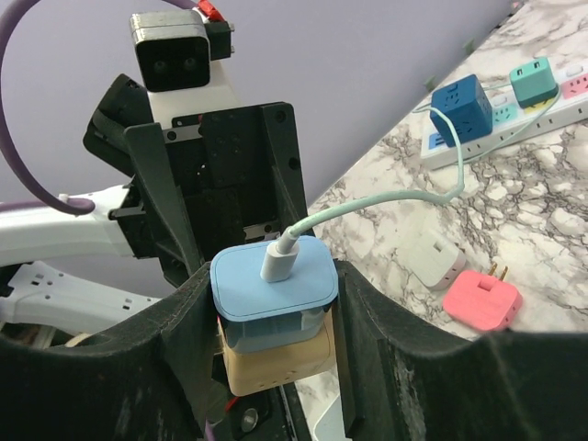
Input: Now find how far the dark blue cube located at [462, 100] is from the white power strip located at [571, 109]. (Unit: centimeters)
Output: 12.0 cm
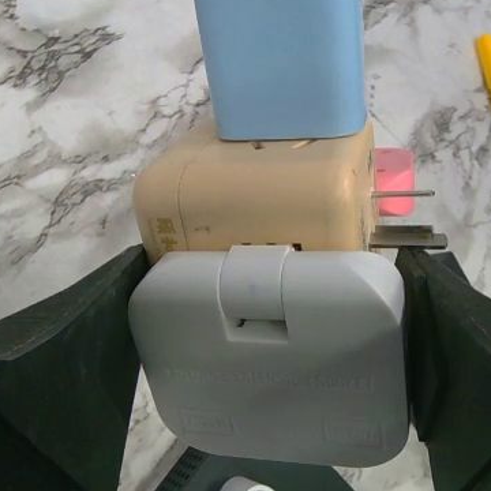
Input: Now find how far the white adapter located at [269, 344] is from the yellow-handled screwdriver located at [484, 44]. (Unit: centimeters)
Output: 49.1 cm
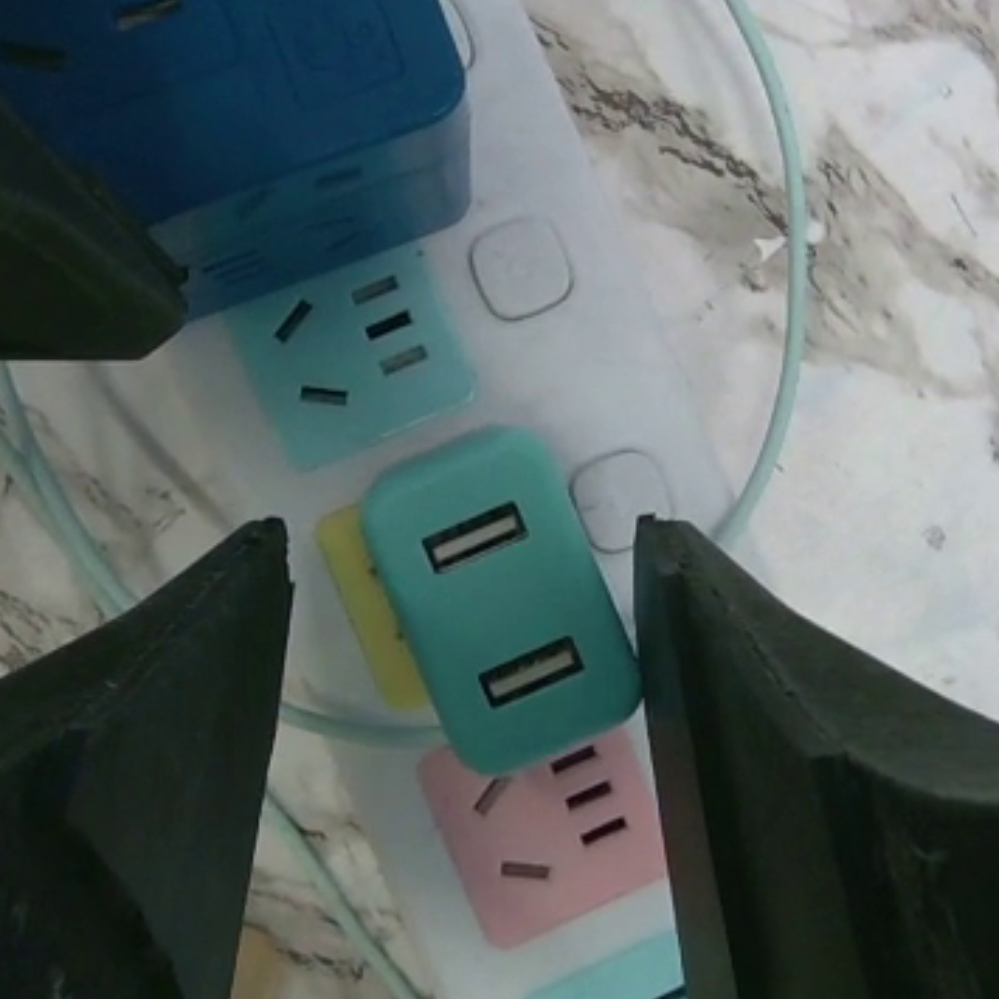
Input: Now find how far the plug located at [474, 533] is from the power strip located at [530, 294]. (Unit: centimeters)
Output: 6.2 cm
